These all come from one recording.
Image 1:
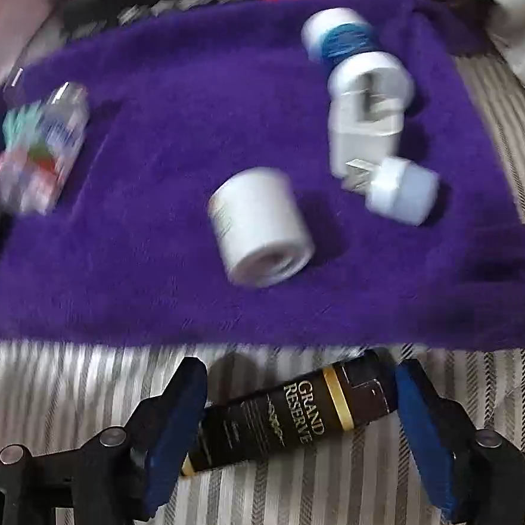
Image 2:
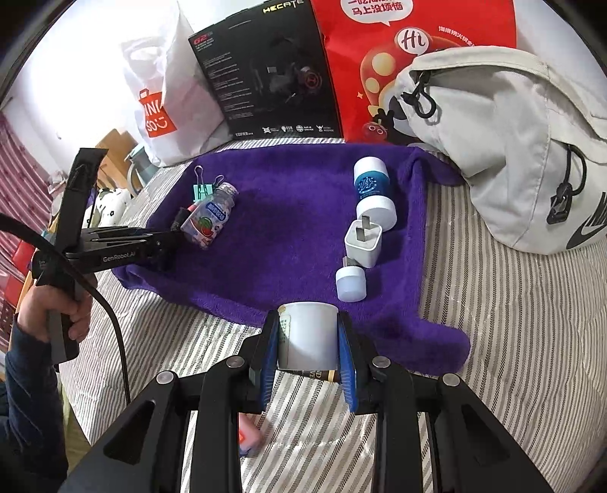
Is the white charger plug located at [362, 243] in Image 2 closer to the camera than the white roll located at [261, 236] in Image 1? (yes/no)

No

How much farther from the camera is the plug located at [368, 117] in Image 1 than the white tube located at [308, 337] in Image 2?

3.8 centimetres

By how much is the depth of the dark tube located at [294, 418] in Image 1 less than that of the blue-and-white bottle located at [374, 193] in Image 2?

8.1 centimetres

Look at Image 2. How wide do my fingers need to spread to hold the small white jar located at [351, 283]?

2.3 centimetres

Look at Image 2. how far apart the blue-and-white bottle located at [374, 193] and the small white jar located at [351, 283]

8.2 centimetres

